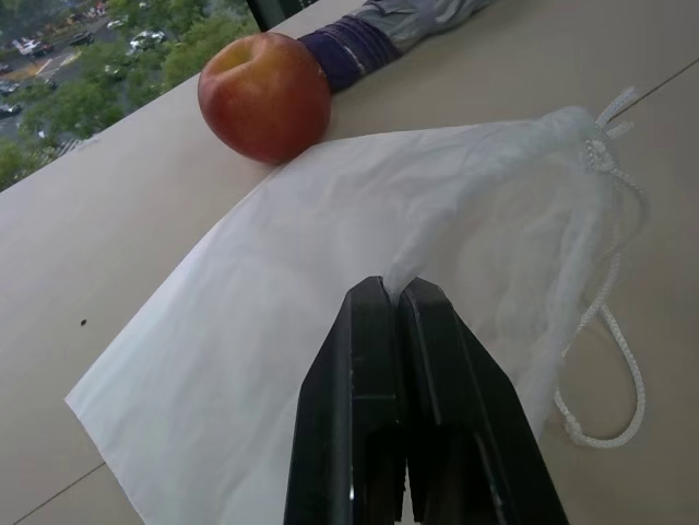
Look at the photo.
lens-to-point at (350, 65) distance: 31cm.
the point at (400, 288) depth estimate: 9cm.
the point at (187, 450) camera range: 17cm.
